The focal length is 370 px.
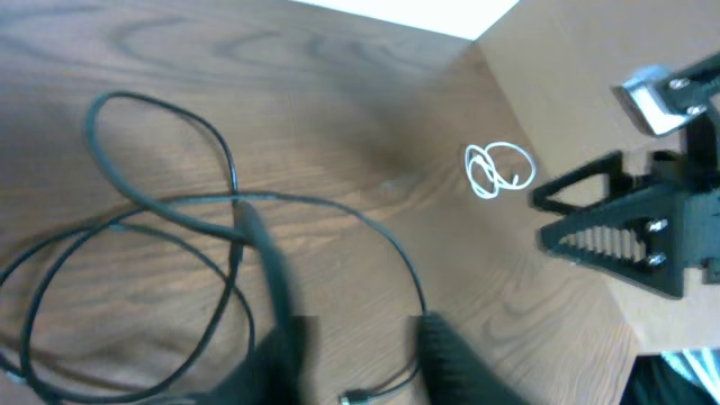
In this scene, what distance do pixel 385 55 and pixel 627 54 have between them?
48.8 centimetres

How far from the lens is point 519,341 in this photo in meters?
0.538

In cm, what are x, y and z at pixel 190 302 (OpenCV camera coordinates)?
(-13.9, 8.0, 29.4)

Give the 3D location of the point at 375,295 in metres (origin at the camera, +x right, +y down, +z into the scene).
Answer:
(0.014, 0.103, 0.411)

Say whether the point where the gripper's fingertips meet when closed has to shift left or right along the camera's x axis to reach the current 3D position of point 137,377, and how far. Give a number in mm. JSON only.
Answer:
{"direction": "left", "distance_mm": 157}

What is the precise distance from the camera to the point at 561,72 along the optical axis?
0.794 meters

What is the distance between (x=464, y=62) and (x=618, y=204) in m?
0.693

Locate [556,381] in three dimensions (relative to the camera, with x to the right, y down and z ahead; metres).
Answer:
(0.296, 0.274, 0.554)

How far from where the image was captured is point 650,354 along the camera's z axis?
80.3 centimetres

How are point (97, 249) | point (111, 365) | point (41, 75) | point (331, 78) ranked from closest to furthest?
point (111, 365) → point (97, 249) → point (41, 75) → point (331, 78)

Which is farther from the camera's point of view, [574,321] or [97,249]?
[574,321]

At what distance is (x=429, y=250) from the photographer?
0.496 m

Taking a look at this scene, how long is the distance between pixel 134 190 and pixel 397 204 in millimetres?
306

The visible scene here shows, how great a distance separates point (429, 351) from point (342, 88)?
0.484 metres

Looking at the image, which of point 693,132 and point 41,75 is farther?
point 41,75

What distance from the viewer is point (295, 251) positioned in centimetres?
37.2

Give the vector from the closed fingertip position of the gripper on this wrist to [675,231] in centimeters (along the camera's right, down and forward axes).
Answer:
(17.0, -1.9, 10.0)

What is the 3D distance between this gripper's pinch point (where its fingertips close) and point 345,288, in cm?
30.2

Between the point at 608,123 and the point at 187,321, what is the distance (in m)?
0.842

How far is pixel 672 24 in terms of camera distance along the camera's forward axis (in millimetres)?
657

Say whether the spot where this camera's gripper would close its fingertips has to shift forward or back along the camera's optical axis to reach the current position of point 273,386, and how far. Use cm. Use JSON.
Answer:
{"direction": "back", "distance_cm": 2.6}

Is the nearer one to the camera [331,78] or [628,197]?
[628,197]

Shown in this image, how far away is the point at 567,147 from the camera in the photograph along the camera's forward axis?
817 mm

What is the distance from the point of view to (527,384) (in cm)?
51.2

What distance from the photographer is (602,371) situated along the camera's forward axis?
25.71 inches

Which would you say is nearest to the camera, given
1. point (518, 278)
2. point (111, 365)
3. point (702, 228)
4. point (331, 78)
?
point (702, 228)

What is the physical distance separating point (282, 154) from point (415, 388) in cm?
29.5
